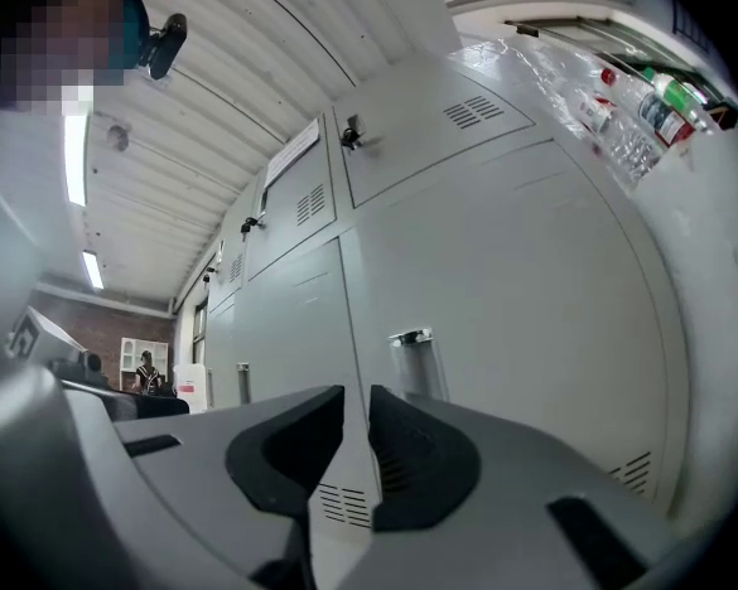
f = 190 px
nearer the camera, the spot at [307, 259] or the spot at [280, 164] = The spot at [307, 259].
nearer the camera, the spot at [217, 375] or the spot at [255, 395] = The spot at [255, 395].
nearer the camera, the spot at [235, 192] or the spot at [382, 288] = The spot at [382, 288].
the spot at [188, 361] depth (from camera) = 95 inches.
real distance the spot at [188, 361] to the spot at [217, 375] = 139 inches.
